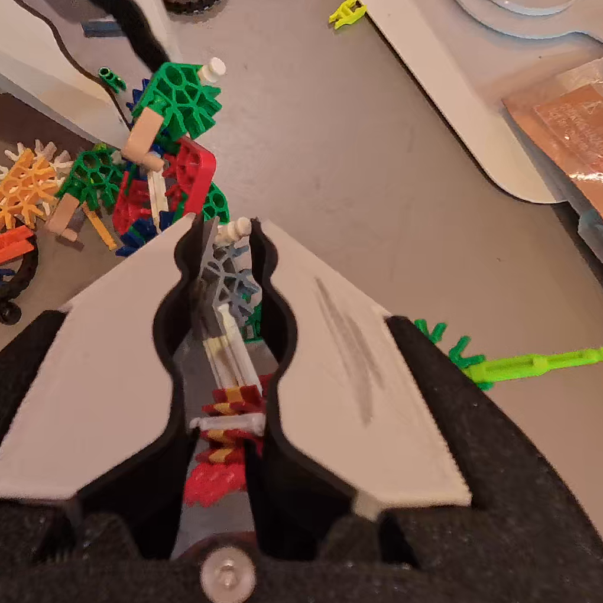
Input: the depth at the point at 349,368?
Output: ~0.086 meters
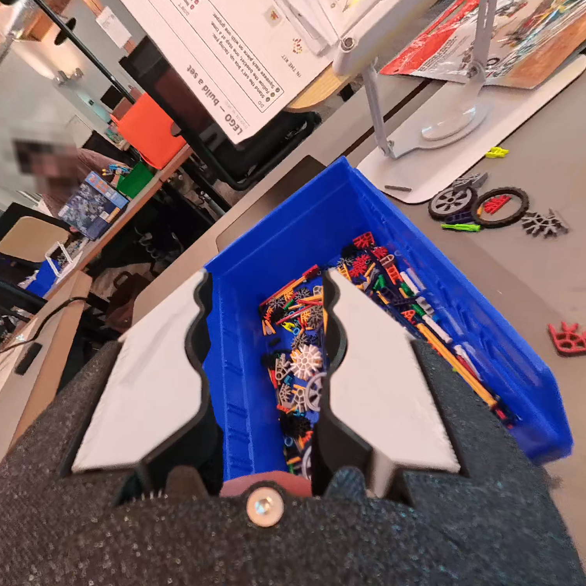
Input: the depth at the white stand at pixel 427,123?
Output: ~0.445 meters
